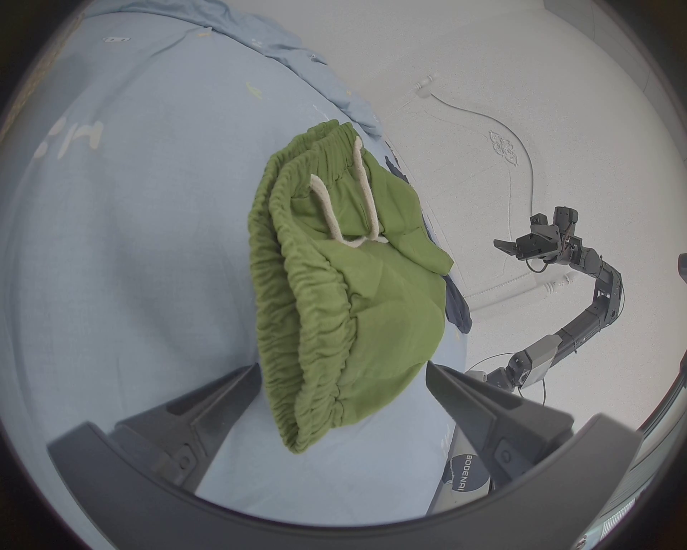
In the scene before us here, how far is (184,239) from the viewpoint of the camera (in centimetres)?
7.1

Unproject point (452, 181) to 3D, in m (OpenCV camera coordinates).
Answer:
(0.562, -0.483, 0.807)

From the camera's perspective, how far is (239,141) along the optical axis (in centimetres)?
11.8

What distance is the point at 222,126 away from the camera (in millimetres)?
108

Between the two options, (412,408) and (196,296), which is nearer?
(196,296)

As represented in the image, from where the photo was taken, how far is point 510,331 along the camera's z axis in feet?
2.18

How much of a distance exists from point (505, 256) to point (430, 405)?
87.4 centimetres

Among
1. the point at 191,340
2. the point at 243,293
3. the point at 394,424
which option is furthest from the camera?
the point at 394,424

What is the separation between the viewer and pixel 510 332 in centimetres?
66.6

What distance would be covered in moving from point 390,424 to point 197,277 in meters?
0.17

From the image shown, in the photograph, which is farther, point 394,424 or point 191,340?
point 394,424

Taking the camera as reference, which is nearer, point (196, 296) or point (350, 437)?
point (196, 296)

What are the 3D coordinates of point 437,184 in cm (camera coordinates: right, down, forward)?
(49.8, -47.8, 85.8)

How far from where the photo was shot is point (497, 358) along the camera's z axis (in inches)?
26.37

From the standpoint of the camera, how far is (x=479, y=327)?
0.76 m

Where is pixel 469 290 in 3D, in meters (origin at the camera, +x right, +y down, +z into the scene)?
(0.617, 0.072, 0.796)

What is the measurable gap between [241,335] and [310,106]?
421 mm

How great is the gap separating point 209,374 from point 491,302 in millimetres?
1017

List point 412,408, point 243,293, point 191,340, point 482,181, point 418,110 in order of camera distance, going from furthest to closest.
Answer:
point 418,110, point 482,181, point 412,408, point 243,293, point 191,340

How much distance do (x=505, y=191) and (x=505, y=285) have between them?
1.454 feet

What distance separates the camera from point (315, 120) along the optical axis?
268 millimetres

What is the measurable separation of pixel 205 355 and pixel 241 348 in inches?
0.66

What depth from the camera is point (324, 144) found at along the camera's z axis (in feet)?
0.33
